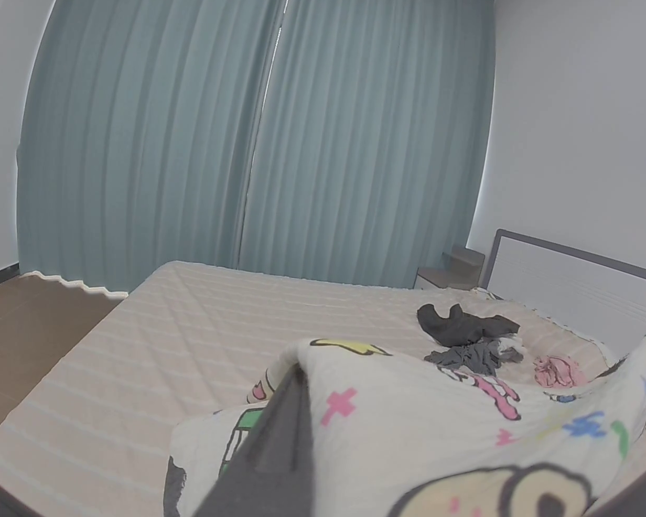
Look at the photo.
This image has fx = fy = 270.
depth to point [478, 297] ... 153 centimeters
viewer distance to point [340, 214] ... 170 centimeters
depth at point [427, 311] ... 121 centimeters
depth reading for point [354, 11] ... 133 centimeters
